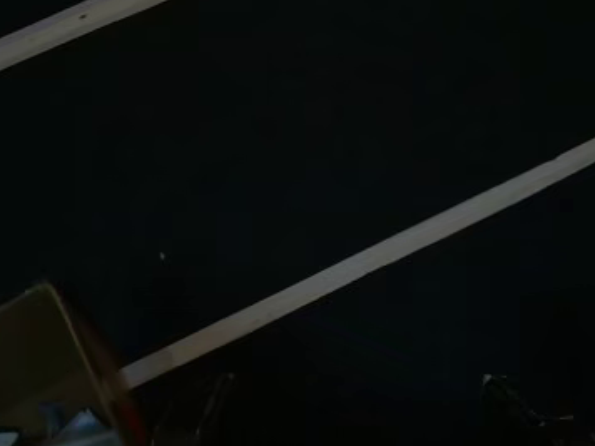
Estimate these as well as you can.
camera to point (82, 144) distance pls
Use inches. 35.4 inches
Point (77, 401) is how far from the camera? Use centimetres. 69.4 centimetres
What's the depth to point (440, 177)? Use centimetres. 83.1 centimetres
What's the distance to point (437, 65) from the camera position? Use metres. 0.921 metres
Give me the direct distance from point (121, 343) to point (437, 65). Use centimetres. 53.6 centimetres
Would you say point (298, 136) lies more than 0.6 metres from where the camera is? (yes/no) yes
